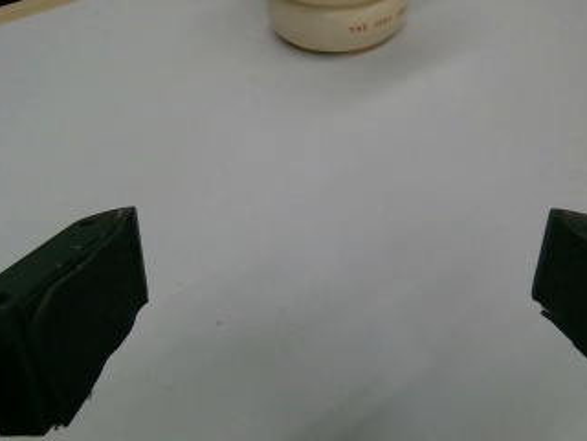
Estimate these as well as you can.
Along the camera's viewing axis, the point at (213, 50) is 28.7 centimetres out.
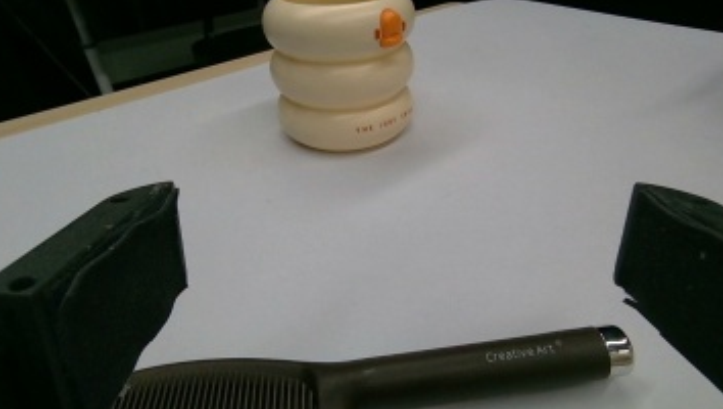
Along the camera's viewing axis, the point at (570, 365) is 15.8 centimetres out.
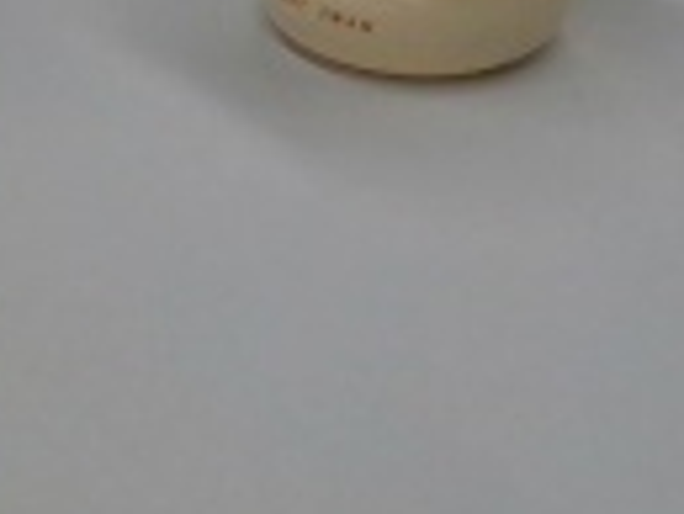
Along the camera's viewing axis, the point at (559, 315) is 27.2 centimetres out.
